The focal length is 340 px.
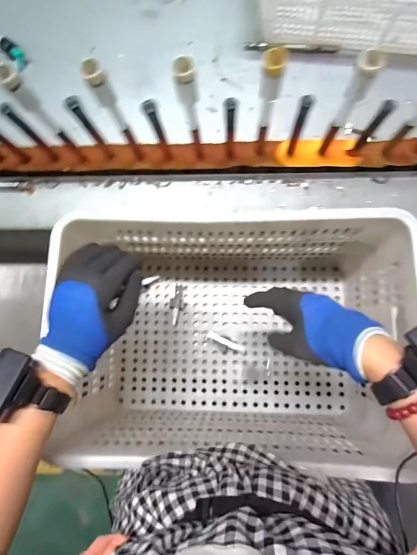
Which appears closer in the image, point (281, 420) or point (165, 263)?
point (281, 420)

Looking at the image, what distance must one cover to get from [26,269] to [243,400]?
23.34 inches

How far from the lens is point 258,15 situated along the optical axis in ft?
1.989

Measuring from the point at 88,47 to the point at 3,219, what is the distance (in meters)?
0.379

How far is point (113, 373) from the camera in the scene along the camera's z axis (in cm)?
72.1

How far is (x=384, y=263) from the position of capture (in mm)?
548

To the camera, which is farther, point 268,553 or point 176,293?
point 176,293

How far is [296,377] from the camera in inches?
27.58

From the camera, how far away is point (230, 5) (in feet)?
2.163

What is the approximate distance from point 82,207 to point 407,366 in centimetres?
56.3

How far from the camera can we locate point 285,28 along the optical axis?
58.9cm

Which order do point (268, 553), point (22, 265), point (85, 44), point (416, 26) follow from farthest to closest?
point (22, 265) > point (85, 44) > point (416, 26) > point (268, 553)

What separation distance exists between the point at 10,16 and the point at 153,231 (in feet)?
1.884

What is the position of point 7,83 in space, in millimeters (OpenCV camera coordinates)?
(-235, -227, 393)

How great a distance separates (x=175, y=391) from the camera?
71.3 centimetres

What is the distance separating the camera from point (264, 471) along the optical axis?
358 mm

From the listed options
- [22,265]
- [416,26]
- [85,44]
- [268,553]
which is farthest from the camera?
[22,265]

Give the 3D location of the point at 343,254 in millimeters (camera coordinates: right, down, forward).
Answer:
(289, -50, 719)

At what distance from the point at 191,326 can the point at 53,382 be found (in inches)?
15.01

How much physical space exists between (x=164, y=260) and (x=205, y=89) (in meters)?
0.354

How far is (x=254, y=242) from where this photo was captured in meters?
0.582

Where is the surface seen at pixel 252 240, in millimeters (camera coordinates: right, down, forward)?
(75, -63, 576)
